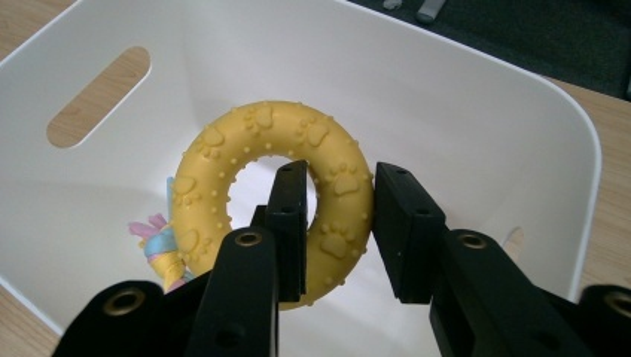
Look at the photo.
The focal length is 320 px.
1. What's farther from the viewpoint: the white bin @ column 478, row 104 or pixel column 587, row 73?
pixel column 587, row 73
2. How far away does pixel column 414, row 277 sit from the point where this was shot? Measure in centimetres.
7.9
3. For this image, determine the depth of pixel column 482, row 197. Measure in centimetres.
21.4
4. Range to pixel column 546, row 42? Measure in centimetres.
121.7
